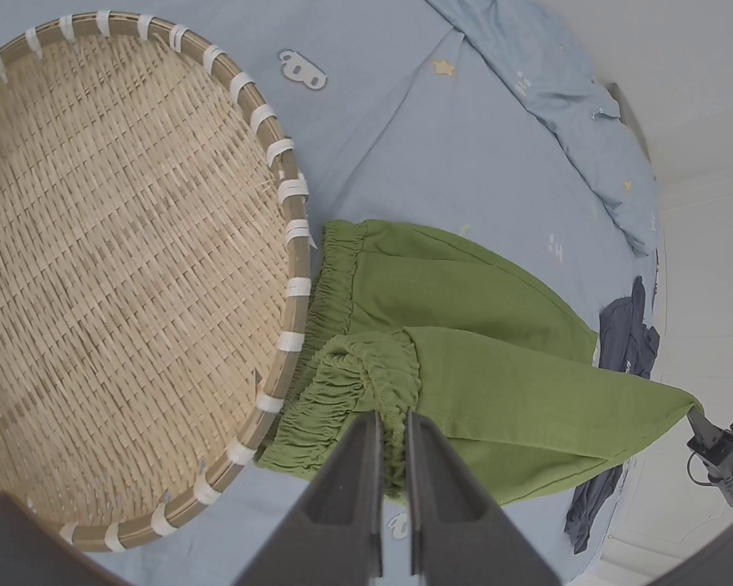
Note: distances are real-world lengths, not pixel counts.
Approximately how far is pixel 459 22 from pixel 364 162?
0.331 meters

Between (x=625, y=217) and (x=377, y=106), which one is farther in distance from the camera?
(x=625, y=217)

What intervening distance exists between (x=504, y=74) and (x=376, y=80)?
264 mm

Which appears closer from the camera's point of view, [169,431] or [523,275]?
[169,431]

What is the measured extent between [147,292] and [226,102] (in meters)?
0.129

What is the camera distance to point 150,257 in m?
0.162

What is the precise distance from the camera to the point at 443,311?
242 mm

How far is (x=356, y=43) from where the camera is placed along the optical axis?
0.766 ft

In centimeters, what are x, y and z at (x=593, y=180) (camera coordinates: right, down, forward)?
(46.9, -22.8, 44.8)

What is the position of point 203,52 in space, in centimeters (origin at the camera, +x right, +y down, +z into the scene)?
(-9.6, -13.2, 11.4)

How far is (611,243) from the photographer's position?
496 mm

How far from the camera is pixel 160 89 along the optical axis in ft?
0.454

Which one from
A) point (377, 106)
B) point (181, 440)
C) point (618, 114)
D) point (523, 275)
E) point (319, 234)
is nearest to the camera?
point (181, 440)

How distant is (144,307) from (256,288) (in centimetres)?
7.8

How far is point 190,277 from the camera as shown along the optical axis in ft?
0.557

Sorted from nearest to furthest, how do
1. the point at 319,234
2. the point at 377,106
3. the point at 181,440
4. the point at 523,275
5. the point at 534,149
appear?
1. the point at 181,440
2. the point at 319,234
3. the point at 377,106
4. the point at 523,275
5. the point at 534,149

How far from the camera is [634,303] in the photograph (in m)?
0.541

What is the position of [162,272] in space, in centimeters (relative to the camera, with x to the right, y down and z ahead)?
(-13.5, -1.1, 16.4)

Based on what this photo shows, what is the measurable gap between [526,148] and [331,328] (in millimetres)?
395

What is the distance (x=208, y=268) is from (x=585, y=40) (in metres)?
1.626

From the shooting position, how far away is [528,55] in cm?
32.3

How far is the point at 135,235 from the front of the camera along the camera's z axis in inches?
6.22

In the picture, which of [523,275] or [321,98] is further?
[523,275]
